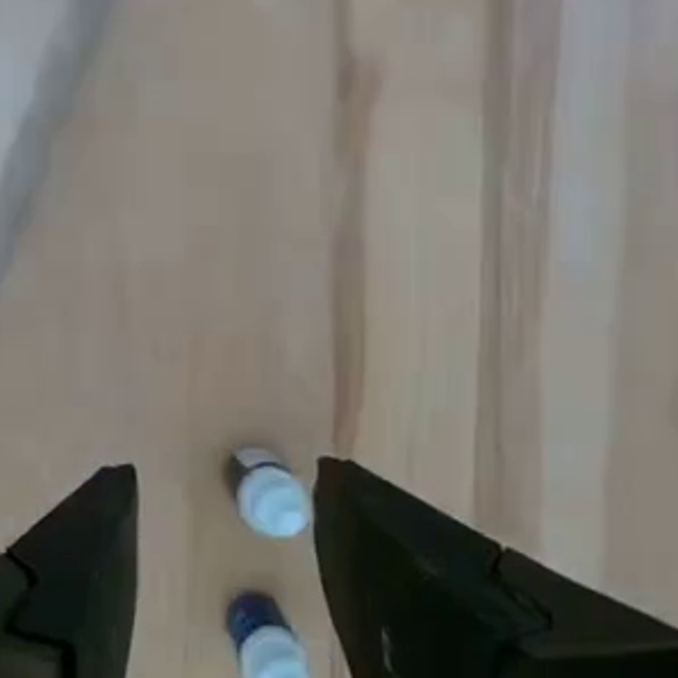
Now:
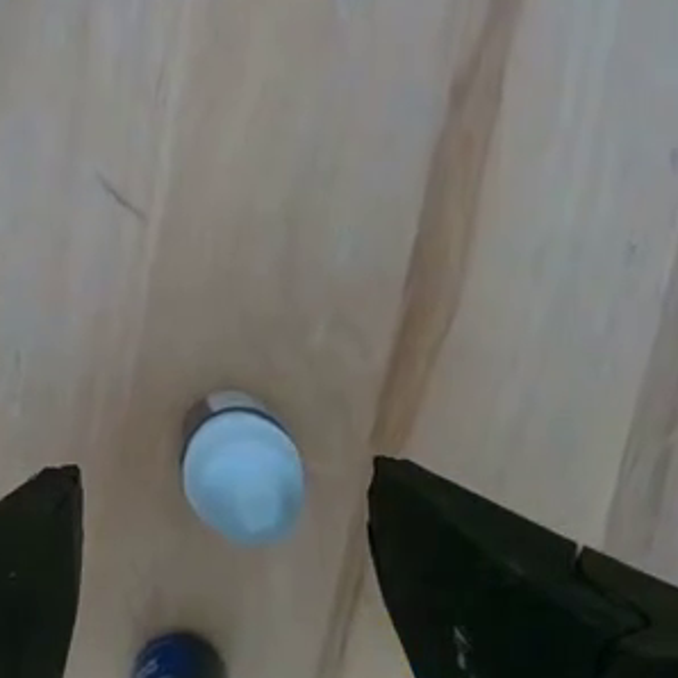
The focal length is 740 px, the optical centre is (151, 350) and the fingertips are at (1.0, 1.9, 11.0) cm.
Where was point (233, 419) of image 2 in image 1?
[262, 472]
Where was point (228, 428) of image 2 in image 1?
[260, 477]
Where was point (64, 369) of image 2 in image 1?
[145, 449]
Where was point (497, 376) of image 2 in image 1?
[394, 412]
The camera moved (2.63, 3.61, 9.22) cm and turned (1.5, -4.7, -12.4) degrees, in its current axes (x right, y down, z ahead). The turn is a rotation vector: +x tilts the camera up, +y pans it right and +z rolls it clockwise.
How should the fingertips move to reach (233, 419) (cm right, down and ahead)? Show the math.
In image 1: (262, 472)
Lens distortion: small
Without the rotation = (262, 472) rotated by (-1.5, 4.7, 12.4) degrees = (294, 522)
Shift in y = 522 - 419 = 103 px
Pixels from centre = 522 - 350 = 172 px
Depth = (focal length * move down - pixels from centre * move ahead) / shift = (740 * 3.61 - 172 * 9.22) / 103 = (2671.4 - 1585.84) / 103 = 1085.56 / 103 = 10.5 cm
Right of the camera = (x - centre x) * depth / focal length = (233 - 151) * 10.5 / 740 = 1.2 cm
Down from the camera = (y - centre y) * depth / focal length = (419 - 350) * 10.5 / 740 = 1.0 cm
From the fingertips = (right, down, depth) - fingertips = (1.2, 1.0, 10.5) - (1.0, 1.9, 11.0) = (0.2, -0.9, -0.5) cm
If I closed now, would that point be between the fingertips? maybe
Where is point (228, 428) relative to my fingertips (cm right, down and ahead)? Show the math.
In image 1: (260, 477)
Lens distortion: small
Without the rotation = (260, 477) rotated by (-1.5, 4.7, 12.4) degrees = (290, 526)
Shift in y = 526 - 428 = 98 px
Pixels from centre = 526 - 350 = 176 px
Depth = (focal length * move down - pixels from centre * move ahead) / shift = (740 * 3.61 - 176 * 9.22) / 98 = (2671.4 - 1622.72) / 98 = 1048.68 / 98 = 10.7 cm
Right of the camera = (x - centre x) * depth / focal length = (228 - 151) * 10.7 / 740 = 1.1 cm
Down from the camera = (y - centre y) * depth / focal length = (428 - 350) * 10.7 / 740 = 1.1 cm
From the fingertips = (right, down, depth) - fingertips = (1.1, 1.1, 10.7) - (1.0, 1.9, 11.0) = (0.1, -0.8, -0.3) cm
If I closed now, would that point be between the fingertips? yes
